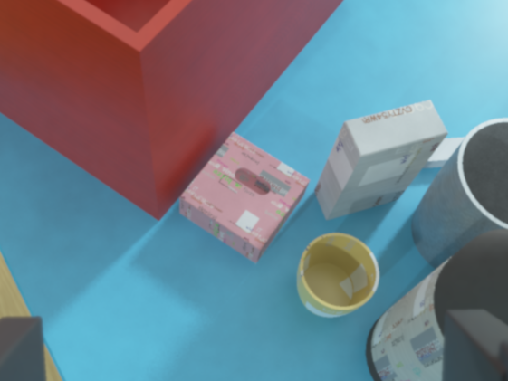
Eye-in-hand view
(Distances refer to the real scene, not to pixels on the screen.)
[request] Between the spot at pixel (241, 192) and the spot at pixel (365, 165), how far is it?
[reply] 9.0 centimeters
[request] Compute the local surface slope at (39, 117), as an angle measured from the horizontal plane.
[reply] 90 degrees
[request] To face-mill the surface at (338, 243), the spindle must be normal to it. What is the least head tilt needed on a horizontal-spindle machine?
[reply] 4 degrees
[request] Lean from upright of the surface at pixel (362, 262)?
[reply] 6 degrees
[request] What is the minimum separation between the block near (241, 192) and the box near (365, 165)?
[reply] 0.9 centimeters
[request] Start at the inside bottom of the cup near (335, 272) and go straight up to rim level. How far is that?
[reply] 3.9 centimeters
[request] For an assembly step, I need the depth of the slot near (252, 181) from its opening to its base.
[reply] 0.6 centimeters
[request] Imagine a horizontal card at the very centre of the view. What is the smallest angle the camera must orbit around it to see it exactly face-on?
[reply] 26 degrees
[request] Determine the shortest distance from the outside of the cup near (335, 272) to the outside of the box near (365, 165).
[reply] 2.8 centimeters
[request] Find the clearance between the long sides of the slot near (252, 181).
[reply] 1.2 centimeters
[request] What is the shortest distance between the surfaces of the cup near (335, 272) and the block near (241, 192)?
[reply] 2.6 centimeters
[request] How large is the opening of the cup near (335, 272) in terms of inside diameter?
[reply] 4.6 centimeters
